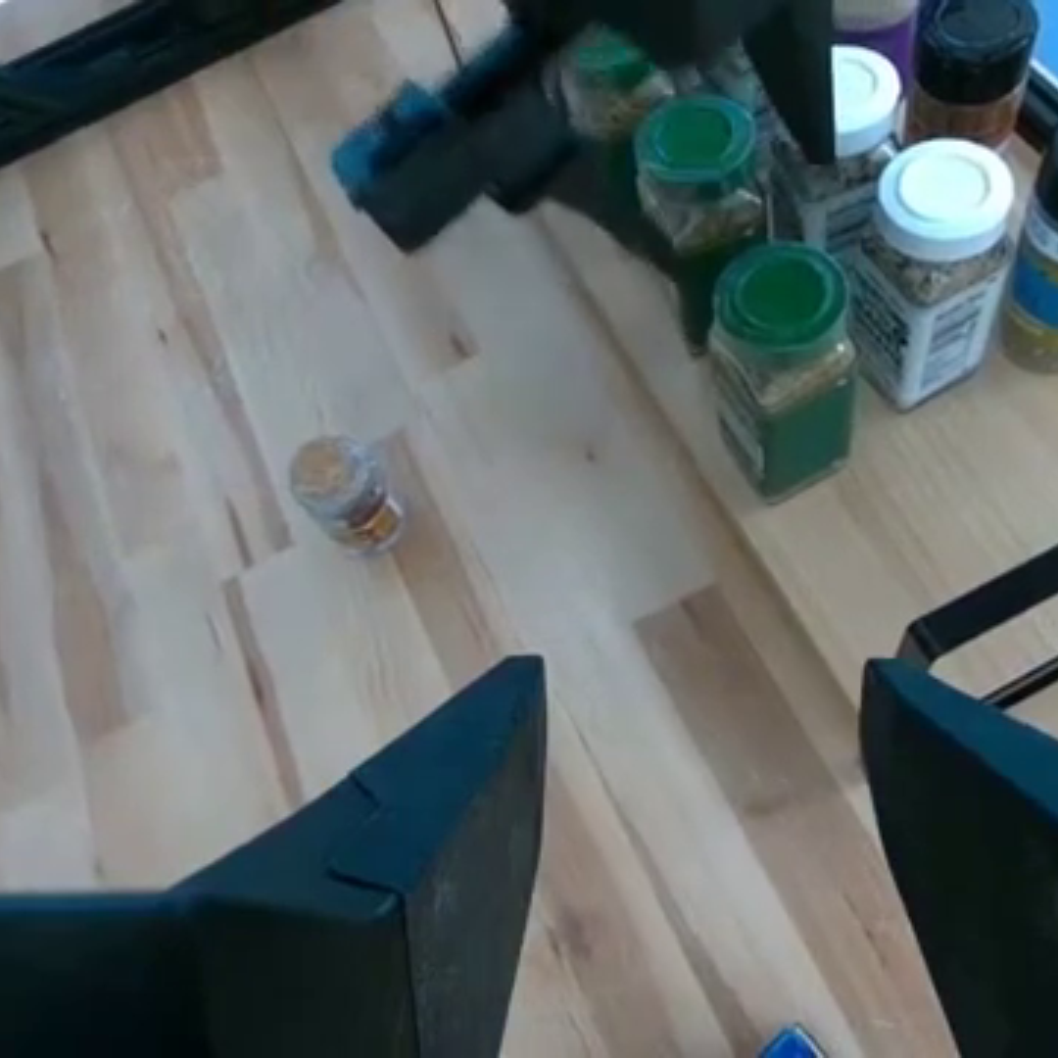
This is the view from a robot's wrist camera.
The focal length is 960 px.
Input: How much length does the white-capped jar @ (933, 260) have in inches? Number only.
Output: 4.2
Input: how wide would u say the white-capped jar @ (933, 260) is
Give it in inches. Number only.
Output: 2.1
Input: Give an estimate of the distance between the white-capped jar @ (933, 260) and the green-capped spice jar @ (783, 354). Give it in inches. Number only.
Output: 2.6
